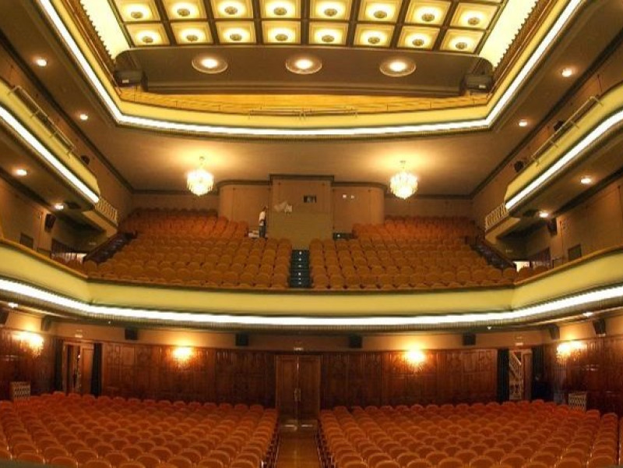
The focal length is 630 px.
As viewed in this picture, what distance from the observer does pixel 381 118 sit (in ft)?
51.0

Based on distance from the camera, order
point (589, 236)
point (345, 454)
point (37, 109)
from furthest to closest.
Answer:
1. point (589, 236)
2. point (37, 109)
3. point (345, 454)

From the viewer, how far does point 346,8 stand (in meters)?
13.6

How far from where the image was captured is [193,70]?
1641 cm

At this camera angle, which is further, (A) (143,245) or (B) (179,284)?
(A) (143,245)

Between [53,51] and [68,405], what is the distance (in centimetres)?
646

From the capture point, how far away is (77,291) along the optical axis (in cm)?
1141

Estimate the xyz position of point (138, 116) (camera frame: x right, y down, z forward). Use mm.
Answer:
(-4136, -2797, 14977)

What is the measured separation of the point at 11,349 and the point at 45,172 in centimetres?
340

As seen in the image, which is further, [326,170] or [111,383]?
[326,170]

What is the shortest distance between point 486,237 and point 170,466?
13.6 meters

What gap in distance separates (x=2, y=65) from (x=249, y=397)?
8239mm

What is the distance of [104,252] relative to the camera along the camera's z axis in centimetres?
1586

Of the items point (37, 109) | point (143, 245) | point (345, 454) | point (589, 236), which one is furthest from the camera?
point (143, 245)

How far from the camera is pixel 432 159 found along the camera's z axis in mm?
17078

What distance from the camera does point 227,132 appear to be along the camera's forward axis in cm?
1570

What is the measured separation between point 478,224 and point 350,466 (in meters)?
14.4

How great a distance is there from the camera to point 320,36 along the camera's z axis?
48.4 ft

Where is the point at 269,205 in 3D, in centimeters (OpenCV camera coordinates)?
(-128, -87, 1923)

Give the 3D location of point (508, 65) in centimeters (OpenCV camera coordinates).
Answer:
(440, -376, 1400)

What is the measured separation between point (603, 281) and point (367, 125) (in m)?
7.91

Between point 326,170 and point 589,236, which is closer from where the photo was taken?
point 589,236

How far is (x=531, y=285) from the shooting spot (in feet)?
37.6
